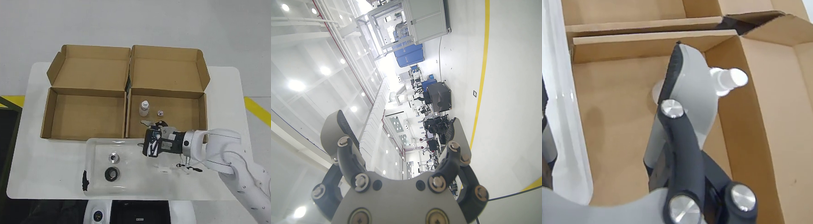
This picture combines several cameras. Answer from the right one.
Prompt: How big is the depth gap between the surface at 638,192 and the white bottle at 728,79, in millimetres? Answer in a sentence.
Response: Behind the white bottle at 728,79, at a greater camera distance, sits the surface at 638,192, by 99 millimeters.

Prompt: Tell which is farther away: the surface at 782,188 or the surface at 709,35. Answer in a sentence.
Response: Of the surface at 782,188 and the surface at 709,35, the camera is farther from the surface at 782,188.

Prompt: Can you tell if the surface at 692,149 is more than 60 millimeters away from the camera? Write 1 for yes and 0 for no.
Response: 1

